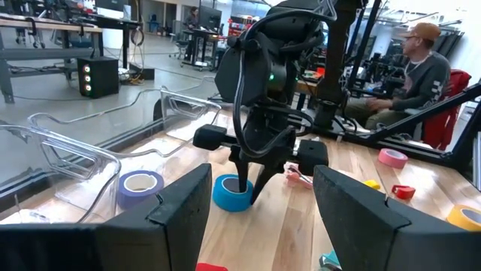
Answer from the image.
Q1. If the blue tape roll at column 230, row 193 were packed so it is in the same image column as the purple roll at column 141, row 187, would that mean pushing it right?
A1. no

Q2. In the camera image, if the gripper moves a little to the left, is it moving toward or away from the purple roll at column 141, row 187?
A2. toward

